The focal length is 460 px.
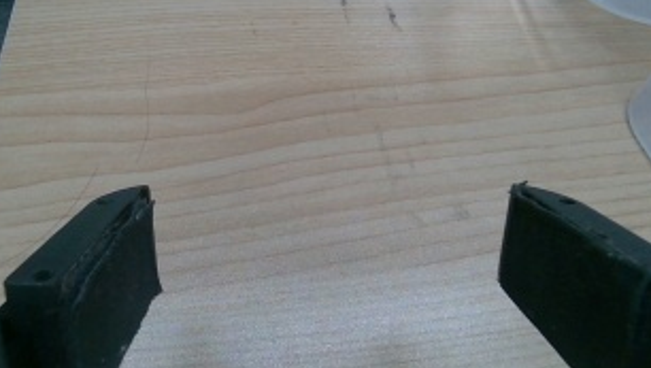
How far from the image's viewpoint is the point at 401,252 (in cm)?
15.1

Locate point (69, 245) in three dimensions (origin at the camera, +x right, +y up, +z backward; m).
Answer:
(-0.040, -0.010, -0.069)

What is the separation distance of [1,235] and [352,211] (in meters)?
0.11

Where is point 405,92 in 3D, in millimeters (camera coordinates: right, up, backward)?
(31, 36, -188)

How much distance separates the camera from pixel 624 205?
17.0 centimetres

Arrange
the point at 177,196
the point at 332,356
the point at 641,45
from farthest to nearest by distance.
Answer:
the point at 641,45, the point at 177,196, the point at 332,356

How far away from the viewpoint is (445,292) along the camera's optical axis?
14.5 centimetres

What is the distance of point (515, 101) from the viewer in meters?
0.19

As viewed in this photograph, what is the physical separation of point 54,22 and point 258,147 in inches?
4.42

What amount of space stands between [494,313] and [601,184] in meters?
0.07

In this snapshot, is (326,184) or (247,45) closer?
(326,184)

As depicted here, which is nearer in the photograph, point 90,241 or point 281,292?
point 90,241

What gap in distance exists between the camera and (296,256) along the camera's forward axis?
146 millimetres

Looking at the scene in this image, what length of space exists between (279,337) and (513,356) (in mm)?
67

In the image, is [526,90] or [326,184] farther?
[526,90]

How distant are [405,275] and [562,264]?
66mm

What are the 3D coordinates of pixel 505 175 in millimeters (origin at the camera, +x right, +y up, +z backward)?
(64, 3, -172)

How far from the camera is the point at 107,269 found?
7.2 cm

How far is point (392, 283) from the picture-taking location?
0.14 meters

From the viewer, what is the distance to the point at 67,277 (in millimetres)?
62

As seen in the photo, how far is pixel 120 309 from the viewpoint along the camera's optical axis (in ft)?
0.25

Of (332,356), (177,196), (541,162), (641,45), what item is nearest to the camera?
(332,356)

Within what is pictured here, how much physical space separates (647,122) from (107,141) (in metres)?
0.21
